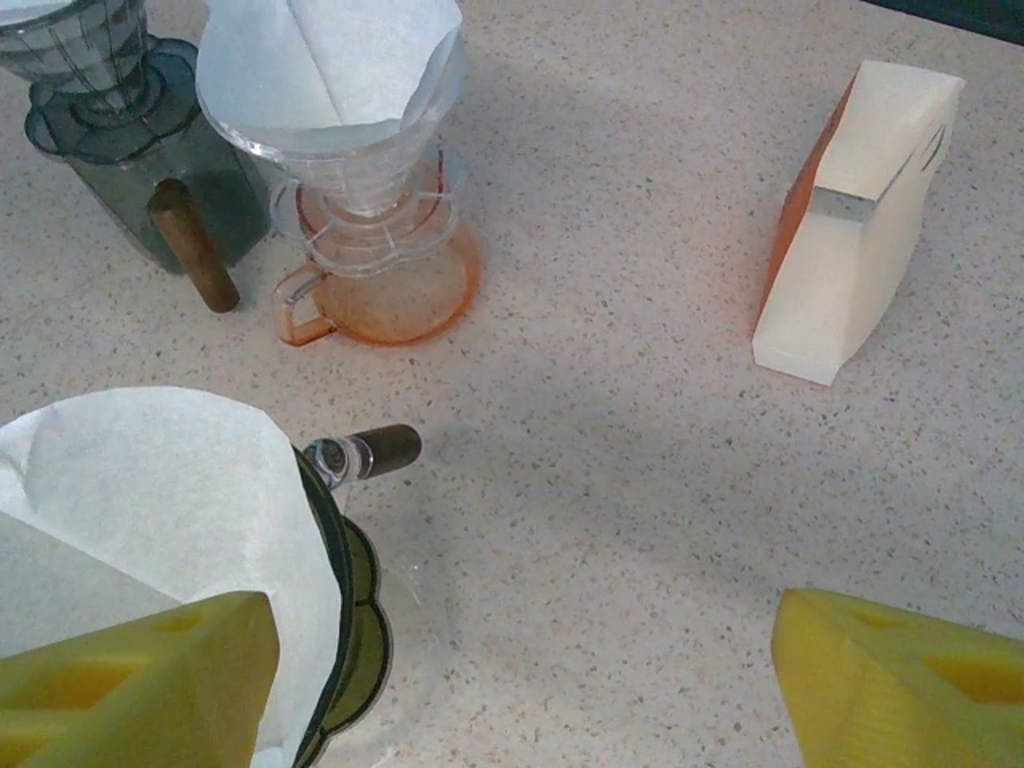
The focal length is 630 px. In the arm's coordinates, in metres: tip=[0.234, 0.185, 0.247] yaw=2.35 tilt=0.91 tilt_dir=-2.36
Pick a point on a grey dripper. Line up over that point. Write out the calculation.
Grey dripper: pixel (114, 128)
Where the gripper would land: (522, 673)
Error right in the image ≈ -0.201 m
Error up in the image ≈ 0.243 m
Image right, in the arm's axes = (cos(yaw), sin(yaw)) = (cos(2.35), sin(2.35)) = (-0.703, 0.711)
Image up, in the arm's axes = (-sin(yaw), cos(yaw)) = (-0.711, -0.703)
Move = error right * image right + error up * image up = -0.201 * (-0.703, 0.711) + 0.243 * (-0.711, -0.703) = (-0.031, -0.314) m
Goal = tip + move = (0.234, 0.185) + (-0.031, -0.314) = (0.203, -0.129) m
Distance to move = sqrt((-0.031)^2 + (-0.314)^2) = 0.316 m
Already lined up (within 0.02 m)? 0.316 >= 0.02, so no
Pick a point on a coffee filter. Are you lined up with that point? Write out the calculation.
Coffee filter: pixel (159, 496)
Where the gripper would land: (522, 673)
Error right in the image ≈ -0.094 m
Error up in the image ≈ 0.037 m
Image right, in the arm's axes = (cos(yaw), sin(yaw)) = (cos(2.35), sin(2.35)) = (-0.703, 0.711)
Image up, in the arm's axes = (-sin(yaw), cos(yaw)) = (-0.711, -0.703)
Move = error right * image right + error up * image up = -0.094 * (-0.703, 0.711) + 0.037 * (-0.711, -0.703) = (0.040, -0.093) m
Goal = tip + move = (0.234, 0.185) + (0.040, -0.093) = (0.274, 0.092) m
Distance to move = sqrt(0.040^2 + (-0.093)^2) = 0.101 m
Lined up (within 0.02 m)? 0.101 >= 0.02, so no
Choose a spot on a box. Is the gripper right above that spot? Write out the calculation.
Box: pixel (847, 224)
Where the gripper would land: (522, 673)
Error right in the image ≈ 0.215 m
Error up in the image ≈ 0.267 m
Image right, in the arm's axes = (cos(yaw), sin(yaw)) = (cos(2.35), sin(2.35)) = (-0.703, 0.711)
Image up, in the arm's axes = (-sin(yaw), cos(yaw)) = (-0.711, -0.703)
Move = error right * image right + error up * image up = 0.215 * (-0.703, 0.711) + 0.267 * (-0.711, -0.703) = (-0.341, -0.035) m
Goal = tip + move = (0.234, 0.185) + (-0.341, -0.035) = (-0.107, 0.150) m
Distance to move = sqrt((-0.341)^2 + (-0.035)^2) = 0.343 m
Lined up (within 0.02 m)? 0.343 >= 0.02, so no
